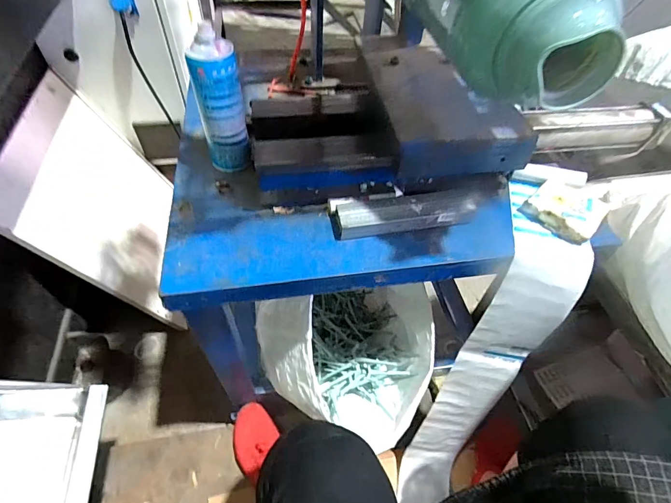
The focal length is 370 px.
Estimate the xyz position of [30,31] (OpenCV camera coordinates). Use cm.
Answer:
(-61.2, -44.2, 74.7)

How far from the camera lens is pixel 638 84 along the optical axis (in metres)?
0.944

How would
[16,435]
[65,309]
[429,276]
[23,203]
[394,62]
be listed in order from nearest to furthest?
[429,276], [394,62], [16,435], [23,203], [65,309]

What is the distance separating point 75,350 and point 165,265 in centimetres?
72.6

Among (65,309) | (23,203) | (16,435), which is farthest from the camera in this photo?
(65,309)

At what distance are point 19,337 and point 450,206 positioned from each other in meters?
0.949

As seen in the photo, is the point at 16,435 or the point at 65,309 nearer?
the point at 16,435

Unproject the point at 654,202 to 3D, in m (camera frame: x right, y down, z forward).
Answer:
(0.497, -0.076, 0.579)

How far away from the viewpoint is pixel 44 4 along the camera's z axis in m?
0.799

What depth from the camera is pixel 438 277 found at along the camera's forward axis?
52.1cm

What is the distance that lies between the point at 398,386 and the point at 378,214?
1.425ft

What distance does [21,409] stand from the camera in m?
0.732

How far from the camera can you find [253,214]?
0.554 m

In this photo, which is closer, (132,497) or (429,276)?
(429,276)

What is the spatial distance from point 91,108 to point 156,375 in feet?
2.742

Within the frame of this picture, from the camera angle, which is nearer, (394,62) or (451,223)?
(451,223)

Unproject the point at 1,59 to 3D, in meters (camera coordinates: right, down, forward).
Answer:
(-0.571, -0.328, 0.637)

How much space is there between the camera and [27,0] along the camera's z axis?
735 mm

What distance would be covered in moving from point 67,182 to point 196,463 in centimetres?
74.5

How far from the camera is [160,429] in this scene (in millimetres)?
997

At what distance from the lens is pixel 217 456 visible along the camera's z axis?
0.819 m

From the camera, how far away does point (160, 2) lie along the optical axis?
3.231ft

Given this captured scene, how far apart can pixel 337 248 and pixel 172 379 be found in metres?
0.788
